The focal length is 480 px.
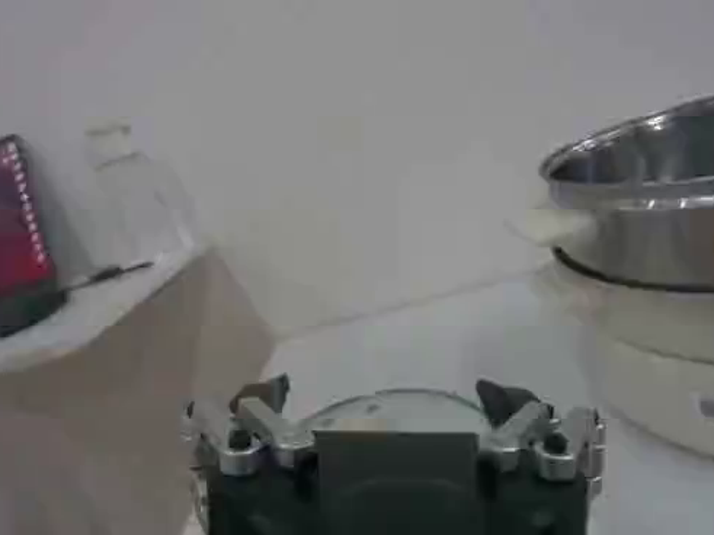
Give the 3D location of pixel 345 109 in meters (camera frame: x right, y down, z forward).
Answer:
(-0.017, -0.238, 0.727)

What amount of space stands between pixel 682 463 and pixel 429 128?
52.8 cm

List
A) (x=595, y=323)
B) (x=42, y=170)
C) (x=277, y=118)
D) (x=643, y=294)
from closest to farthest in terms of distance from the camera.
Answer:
(x=643, y=294) → (x=595, y=323) → (x=277, y=118) → (x=42, y=170)

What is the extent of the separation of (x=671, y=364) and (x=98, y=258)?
84.9 centimetres

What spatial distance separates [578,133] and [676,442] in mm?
480

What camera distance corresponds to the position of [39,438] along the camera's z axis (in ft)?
3.153

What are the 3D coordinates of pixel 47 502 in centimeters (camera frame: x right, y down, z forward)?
(-65.1, 49.4, 100.5)

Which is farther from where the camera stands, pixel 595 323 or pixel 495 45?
pixel 495 45

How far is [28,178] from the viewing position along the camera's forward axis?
80.1cm

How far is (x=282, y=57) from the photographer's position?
0.715m

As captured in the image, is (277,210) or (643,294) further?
(277,210)

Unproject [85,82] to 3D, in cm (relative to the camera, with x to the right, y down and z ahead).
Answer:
(-42.7, -29.1, 76.0)

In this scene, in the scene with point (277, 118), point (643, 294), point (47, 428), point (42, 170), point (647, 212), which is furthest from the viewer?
point (47, 428)

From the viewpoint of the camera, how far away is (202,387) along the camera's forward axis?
0.890 m

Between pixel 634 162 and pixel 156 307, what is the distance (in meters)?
0.761

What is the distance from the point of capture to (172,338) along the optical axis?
86.8 cm

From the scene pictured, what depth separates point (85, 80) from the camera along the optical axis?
75.9 cm

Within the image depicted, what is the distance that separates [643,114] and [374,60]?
0.399 meters

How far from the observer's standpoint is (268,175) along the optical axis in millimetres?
769

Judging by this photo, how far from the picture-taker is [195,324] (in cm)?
85.6

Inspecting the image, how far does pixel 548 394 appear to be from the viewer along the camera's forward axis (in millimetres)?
485

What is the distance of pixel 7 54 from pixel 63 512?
35.00 inches

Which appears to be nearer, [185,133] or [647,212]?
[647,212]
